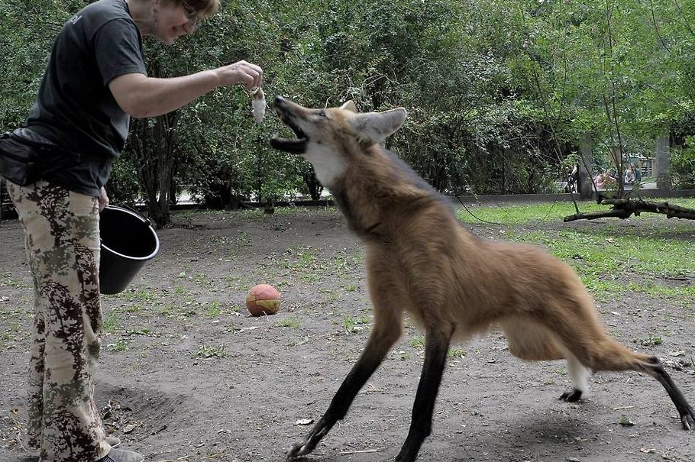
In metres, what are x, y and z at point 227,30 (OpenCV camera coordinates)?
(-1.41, -2.36, 8.82)

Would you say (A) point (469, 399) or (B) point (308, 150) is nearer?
(B) point (308, 150)

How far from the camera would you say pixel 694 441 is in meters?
3.10

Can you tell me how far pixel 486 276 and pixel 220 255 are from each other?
6.10 metres

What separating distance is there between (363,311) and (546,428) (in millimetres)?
2609

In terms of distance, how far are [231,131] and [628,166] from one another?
1090cm

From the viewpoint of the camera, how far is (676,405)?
329 cm

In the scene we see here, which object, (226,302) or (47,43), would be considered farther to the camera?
(47,43)

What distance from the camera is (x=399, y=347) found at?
4.91 metres

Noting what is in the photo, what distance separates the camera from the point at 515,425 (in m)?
3.45

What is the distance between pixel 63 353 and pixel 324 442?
1.19 meters

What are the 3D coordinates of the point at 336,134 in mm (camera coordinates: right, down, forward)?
(-44, -392, 3053)

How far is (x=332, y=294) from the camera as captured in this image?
6.58m

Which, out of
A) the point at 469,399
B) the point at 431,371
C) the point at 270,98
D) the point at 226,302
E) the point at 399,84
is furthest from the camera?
the point at 399,84

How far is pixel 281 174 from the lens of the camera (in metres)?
11.1

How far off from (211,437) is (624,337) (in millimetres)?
2772

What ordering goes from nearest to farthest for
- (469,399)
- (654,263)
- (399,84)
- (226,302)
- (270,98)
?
1. (469,399)
2. (226,302)
3. (654,263)
4. (270,98)
5. (399,84)

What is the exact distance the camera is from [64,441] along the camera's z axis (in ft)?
9.44

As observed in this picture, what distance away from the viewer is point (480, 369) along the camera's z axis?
4.36 meters

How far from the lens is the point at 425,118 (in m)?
11.3

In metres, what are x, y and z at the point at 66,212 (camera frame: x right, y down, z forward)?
(-1.00, -0.07, 2.73)

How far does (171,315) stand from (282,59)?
4.76 meters
